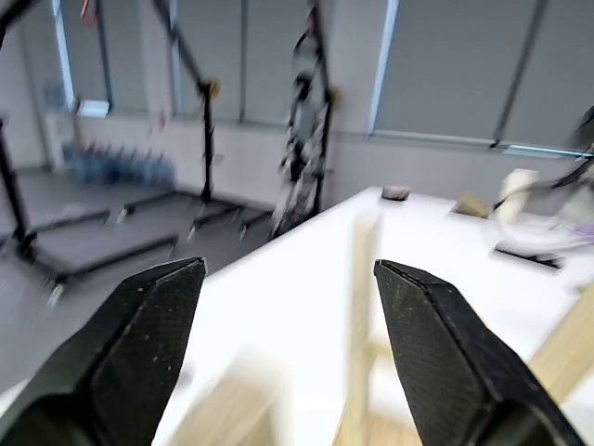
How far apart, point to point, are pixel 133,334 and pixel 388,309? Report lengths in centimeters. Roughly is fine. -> As the crow flies, pixel 133,334 to pixel 388,309 is 7 cm.
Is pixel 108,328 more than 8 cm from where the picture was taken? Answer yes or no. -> no
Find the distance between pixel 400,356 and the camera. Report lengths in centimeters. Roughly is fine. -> The distance between the lens and pixel 400,356 is 8 cm.
